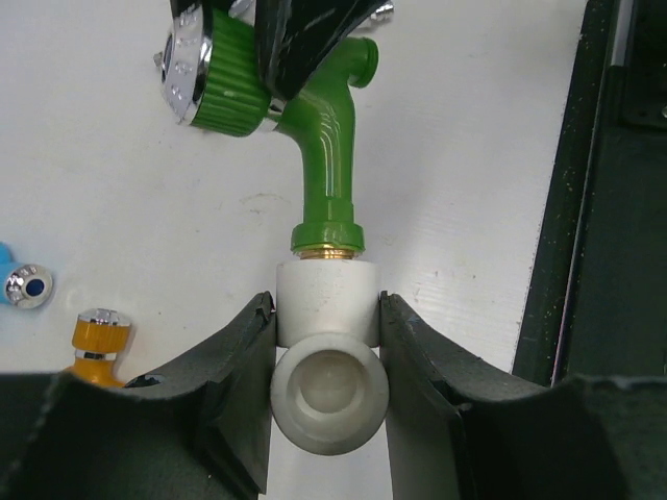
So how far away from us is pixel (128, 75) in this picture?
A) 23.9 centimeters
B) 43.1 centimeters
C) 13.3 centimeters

B) 43.1 centimeters

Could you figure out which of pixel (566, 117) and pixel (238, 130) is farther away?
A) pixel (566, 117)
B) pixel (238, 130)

A) pixel (566, 117)

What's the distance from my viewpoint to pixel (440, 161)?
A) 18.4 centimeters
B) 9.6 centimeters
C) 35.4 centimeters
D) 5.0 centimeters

C) 35.4 centimeters

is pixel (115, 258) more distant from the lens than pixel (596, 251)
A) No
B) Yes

B) Yes

